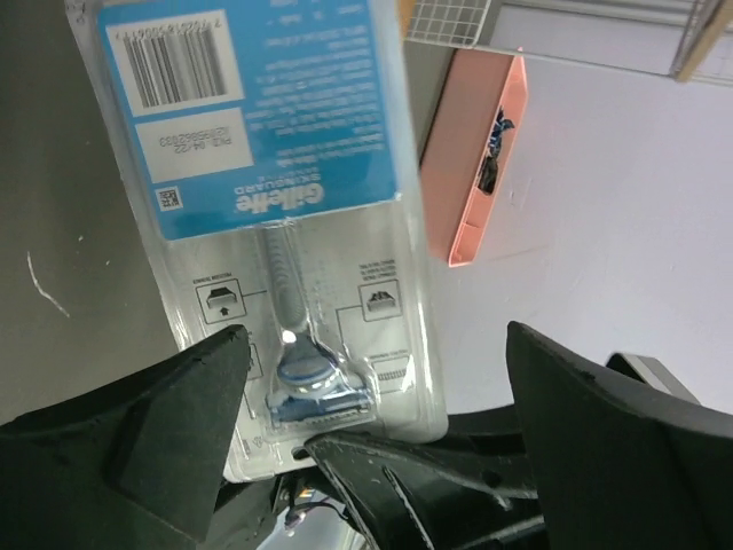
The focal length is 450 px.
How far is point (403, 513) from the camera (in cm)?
20.5
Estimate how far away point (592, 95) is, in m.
0.75
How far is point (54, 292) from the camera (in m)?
0.21
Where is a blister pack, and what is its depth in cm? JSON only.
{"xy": [255, 115], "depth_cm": 13.5}
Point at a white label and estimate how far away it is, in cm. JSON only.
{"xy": [202, 143], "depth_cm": 13.6}
